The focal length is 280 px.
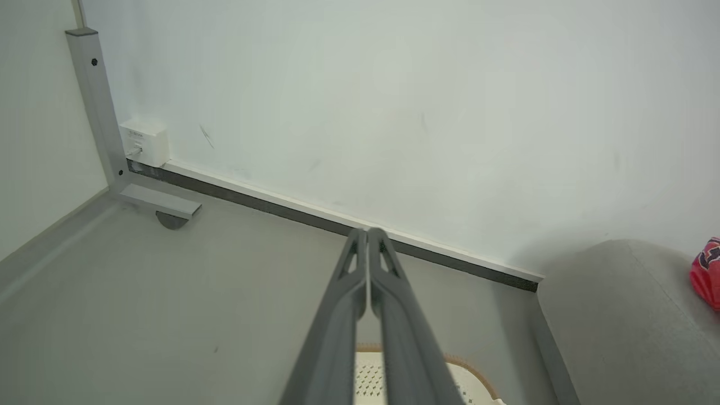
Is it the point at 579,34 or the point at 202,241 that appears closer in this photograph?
the point at 579,34

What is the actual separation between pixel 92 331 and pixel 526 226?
93.3cm

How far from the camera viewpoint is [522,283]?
813 millimetres

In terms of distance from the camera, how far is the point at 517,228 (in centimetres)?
70.7

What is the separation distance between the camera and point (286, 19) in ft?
1.609

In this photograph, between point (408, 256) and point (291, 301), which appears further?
point (408, 256)

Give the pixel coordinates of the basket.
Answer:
(365, 376)

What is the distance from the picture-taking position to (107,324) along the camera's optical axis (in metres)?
0.446

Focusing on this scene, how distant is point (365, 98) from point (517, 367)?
689mm

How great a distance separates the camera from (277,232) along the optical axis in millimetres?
718

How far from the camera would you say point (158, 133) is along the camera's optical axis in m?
0.621

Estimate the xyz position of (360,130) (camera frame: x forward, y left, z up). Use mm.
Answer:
(598, 0, 183)

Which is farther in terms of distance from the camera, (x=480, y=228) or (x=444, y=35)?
(x=480, y=228)

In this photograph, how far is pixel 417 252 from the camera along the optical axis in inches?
30.99

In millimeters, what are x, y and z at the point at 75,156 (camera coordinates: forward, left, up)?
(464, 511, 105)

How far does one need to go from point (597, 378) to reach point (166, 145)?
1025mm

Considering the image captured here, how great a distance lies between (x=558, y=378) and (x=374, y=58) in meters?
0.743

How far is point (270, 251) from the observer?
0.665 metres
